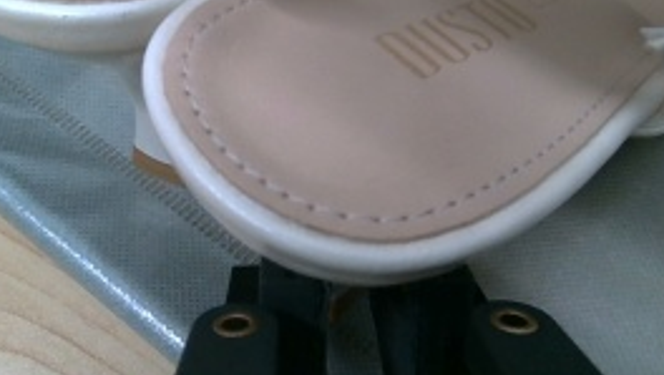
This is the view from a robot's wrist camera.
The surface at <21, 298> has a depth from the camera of 12 centimetres.
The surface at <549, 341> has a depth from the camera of 7 centimetres.
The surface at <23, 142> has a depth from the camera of 14 centimetres.
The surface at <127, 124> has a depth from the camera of 14 centimetres.
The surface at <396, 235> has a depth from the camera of 6 centimetres.
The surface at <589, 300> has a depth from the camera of 12 centimetres.
